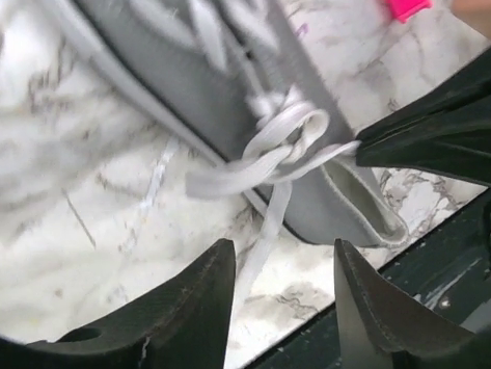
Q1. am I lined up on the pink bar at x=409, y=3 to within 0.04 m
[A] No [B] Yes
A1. [A]

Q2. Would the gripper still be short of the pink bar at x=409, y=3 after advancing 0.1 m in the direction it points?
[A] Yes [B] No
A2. [A]

